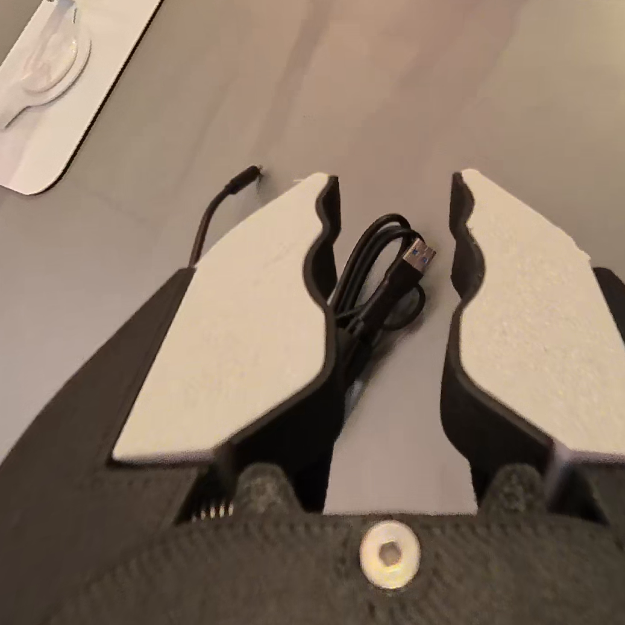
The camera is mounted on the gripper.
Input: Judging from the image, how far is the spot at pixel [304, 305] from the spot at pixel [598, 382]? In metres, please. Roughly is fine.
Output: 0.05 m
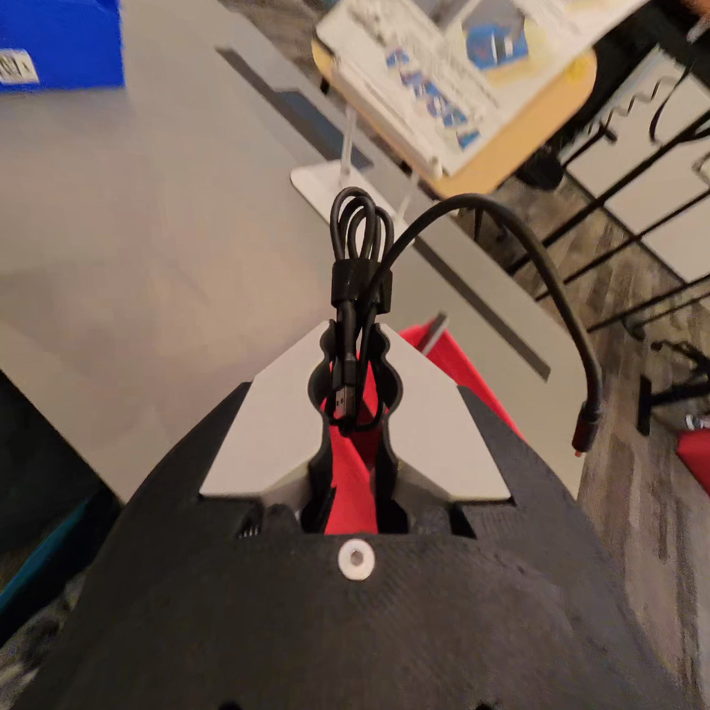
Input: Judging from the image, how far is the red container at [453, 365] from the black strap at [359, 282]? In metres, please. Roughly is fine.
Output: 0.26 m
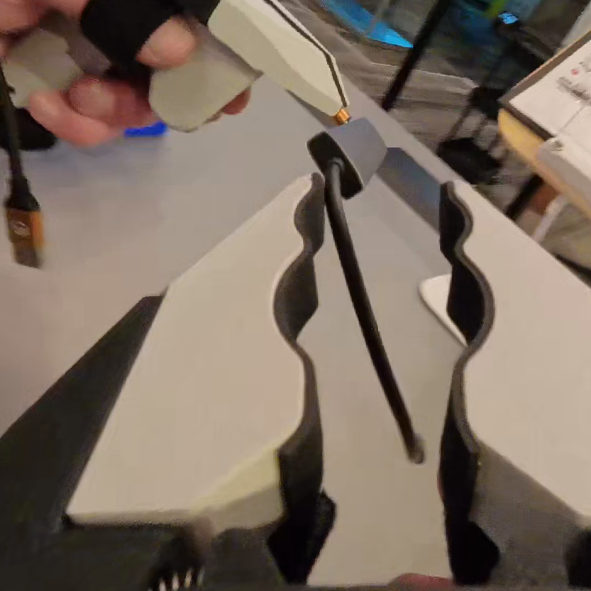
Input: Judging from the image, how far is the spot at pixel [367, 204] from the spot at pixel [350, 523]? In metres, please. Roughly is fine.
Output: 0.36 m
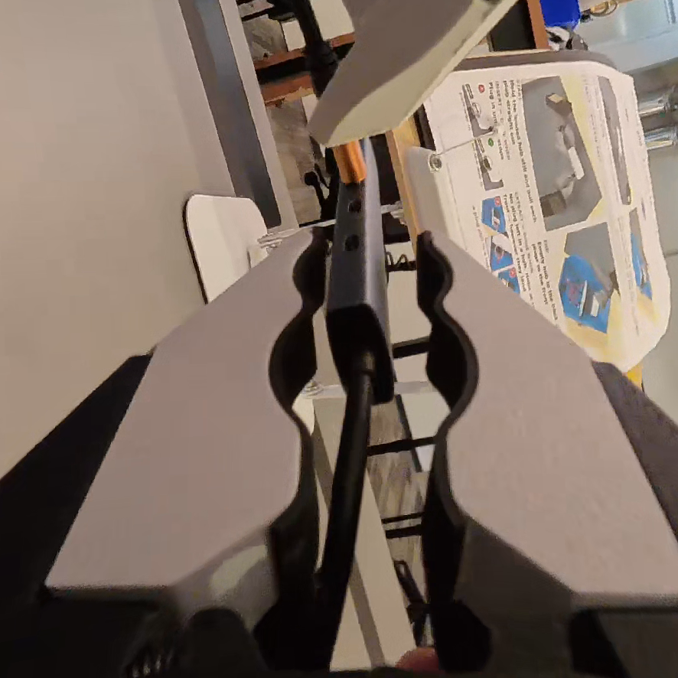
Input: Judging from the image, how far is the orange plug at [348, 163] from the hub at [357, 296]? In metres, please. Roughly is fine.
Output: 0.06 m
